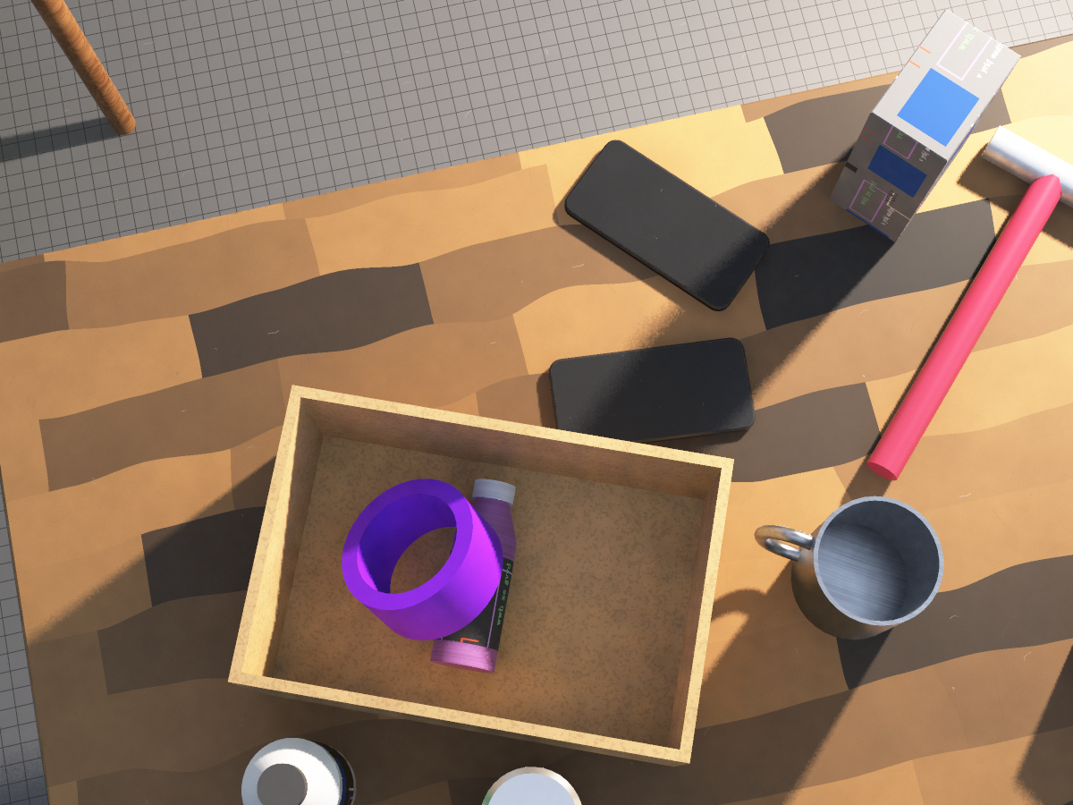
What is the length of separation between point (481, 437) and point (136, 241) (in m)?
0.333

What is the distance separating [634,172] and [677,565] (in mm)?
305

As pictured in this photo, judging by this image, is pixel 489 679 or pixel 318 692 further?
pixel 489 679

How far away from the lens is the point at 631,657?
1140 mm

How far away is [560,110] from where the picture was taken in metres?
1.895

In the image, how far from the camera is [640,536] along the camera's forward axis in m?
1.161

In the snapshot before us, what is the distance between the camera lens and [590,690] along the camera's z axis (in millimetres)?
1135

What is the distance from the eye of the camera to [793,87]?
190.1cm

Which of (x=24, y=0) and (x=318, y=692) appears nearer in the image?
(x=318, y=692)

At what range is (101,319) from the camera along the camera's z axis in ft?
3.954

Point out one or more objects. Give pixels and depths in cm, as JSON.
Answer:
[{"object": "phone", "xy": [654, 392], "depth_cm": 118.2}, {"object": "mug", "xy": [861, 566], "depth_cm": 115.5}]

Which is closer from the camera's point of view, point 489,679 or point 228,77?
point 489,679

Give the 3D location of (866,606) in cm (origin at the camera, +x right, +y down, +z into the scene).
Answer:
(23.8, 14.8, 114.8)

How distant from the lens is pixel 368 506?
1.105 m

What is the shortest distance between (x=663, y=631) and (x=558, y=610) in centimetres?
7.7

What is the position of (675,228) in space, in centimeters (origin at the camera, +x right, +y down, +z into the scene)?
(10.6, -13.3, 121.3)

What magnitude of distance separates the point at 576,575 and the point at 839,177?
0.354 m

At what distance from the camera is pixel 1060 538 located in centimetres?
116.3
